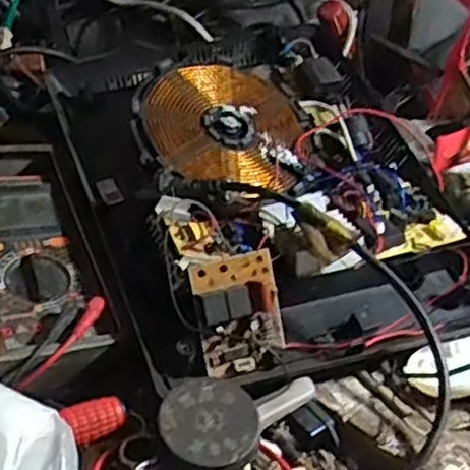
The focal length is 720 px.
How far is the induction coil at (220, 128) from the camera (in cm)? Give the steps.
Edges: (142, 127), (302, 127)
Real size ≈ 13.6 cm
Size in the image = 302 - 142 = 160 px
Depth = focal length · real size / size in the image = 720 · 13.6 / 160 = 61.2 cm
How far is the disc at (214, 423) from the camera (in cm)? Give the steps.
Edges: (156, 423), (260, 423)
Real size ≈ 5.9 cm
Size in the image = 260 - 156 = 104 px
Depth = focal length · real size / size in the image = 720 · 5.9 / 104 = 40.8 cm
